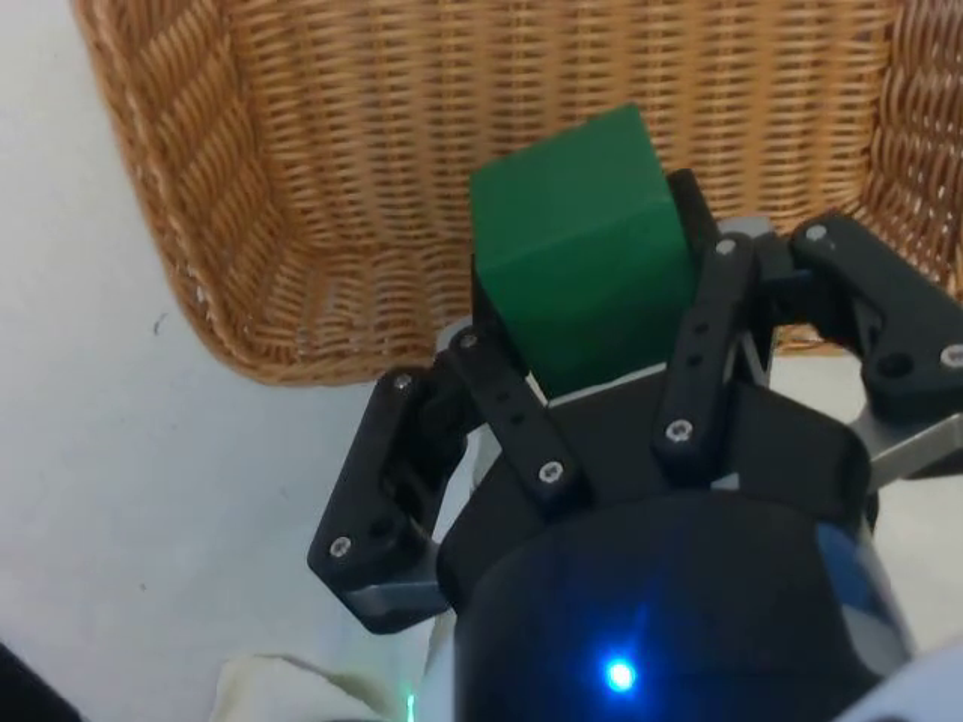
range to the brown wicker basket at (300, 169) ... 14 in.
